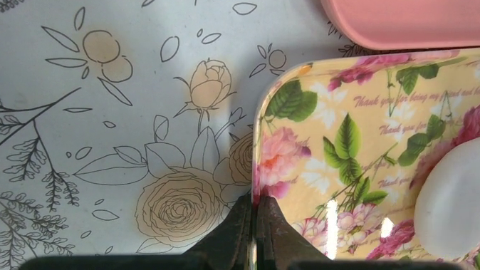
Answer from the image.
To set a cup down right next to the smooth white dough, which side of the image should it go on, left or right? Right
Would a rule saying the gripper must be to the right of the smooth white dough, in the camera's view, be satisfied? No
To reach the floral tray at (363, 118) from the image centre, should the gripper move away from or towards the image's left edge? Away from
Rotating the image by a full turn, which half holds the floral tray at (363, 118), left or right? Right
